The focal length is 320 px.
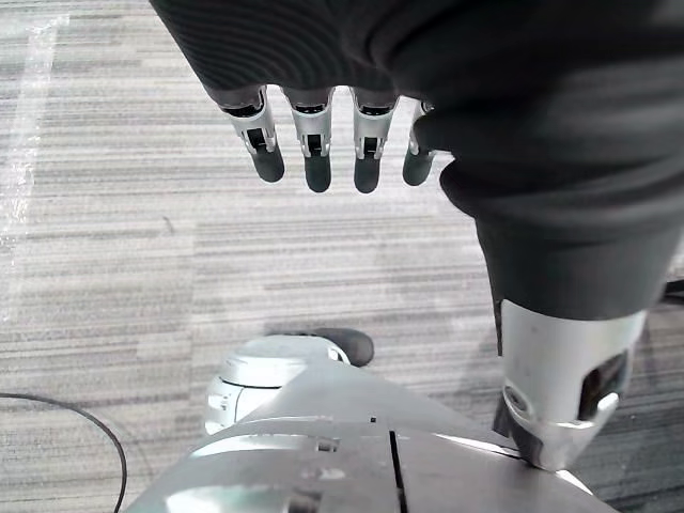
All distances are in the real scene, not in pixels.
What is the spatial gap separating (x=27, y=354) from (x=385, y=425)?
65.6 cm

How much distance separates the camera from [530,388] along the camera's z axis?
0.072m

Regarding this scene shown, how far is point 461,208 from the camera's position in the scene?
0.202 feet

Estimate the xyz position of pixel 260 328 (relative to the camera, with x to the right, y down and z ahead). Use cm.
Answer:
(-15.1, 10.3, 53.3)

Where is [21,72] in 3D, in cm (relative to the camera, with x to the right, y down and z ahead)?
(-60.9, -36.0, 57.5)

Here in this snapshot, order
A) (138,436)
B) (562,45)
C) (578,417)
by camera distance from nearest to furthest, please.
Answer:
(562,45) < (578,417) < (138,436)

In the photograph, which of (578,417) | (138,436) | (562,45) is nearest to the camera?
(562,45)

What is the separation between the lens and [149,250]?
1.786ft

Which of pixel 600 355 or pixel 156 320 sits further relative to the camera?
pixel 156 320

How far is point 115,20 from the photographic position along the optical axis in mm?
605

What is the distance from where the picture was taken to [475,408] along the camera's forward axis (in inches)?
20.80

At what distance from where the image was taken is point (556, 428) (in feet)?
0.248

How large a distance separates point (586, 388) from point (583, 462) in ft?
2.067

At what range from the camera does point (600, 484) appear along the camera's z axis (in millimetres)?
512

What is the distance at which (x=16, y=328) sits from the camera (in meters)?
0.505

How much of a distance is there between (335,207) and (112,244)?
38.2 cm

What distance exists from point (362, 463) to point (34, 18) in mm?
961

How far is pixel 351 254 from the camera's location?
56.8 cm

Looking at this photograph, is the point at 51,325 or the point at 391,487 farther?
the point at 51,325

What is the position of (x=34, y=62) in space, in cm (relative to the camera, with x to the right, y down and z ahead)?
(-58.9, -38.0, 58.1)

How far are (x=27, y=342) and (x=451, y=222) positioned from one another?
0.735 m

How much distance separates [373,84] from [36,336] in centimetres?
67.8

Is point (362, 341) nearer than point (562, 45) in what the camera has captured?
No
